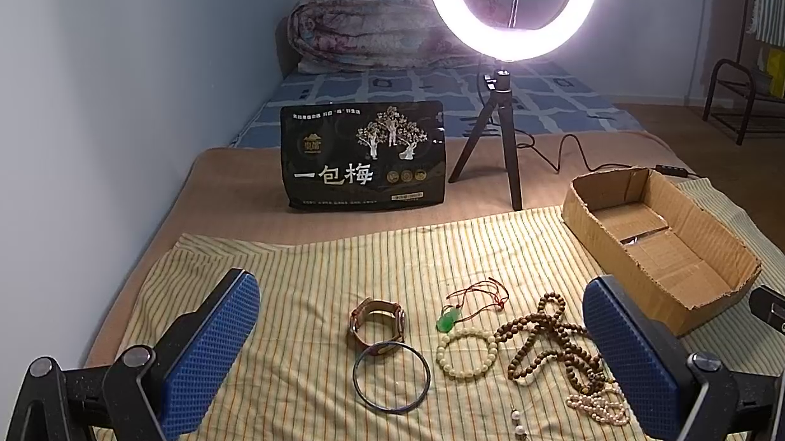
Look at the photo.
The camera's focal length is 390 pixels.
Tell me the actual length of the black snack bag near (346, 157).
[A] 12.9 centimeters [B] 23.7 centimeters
B
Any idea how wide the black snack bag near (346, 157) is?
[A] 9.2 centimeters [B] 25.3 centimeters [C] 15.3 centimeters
C
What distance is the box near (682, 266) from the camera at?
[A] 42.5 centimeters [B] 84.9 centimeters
A
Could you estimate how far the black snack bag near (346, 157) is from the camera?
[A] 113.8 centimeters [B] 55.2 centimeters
B
